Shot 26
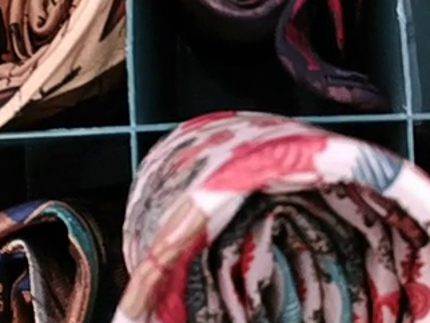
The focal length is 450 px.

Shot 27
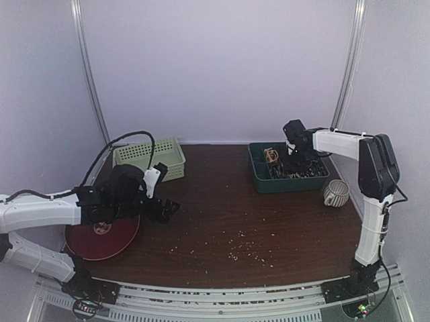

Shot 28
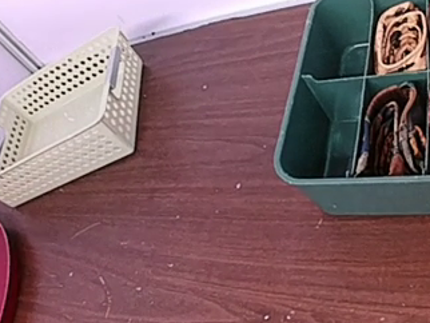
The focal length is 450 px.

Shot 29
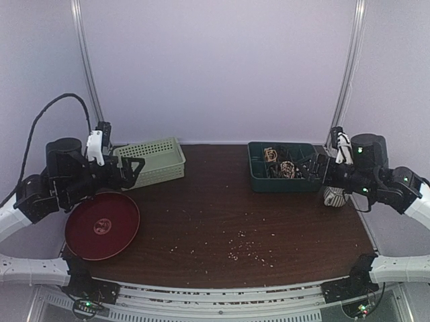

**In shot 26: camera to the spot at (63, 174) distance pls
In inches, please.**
I'd say 6.5in.

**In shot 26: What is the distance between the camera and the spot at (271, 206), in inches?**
The camera is 2.5in from the spot at (271, 206).

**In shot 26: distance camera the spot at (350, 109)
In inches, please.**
Estimated at 3.8in.

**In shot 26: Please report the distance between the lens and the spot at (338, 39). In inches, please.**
Approximately 4.1in.

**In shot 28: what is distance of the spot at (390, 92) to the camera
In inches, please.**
14.3in or so.

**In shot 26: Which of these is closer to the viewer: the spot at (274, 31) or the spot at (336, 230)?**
The nearer one is the spot at (336, 230).

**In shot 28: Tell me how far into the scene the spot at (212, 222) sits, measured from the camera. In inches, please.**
It's roughly 19.0in from the lens.

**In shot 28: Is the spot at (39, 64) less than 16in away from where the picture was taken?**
nope

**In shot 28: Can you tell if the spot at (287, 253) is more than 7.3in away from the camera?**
yep

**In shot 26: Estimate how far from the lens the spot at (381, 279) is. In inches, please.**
Roughly 2.5in.

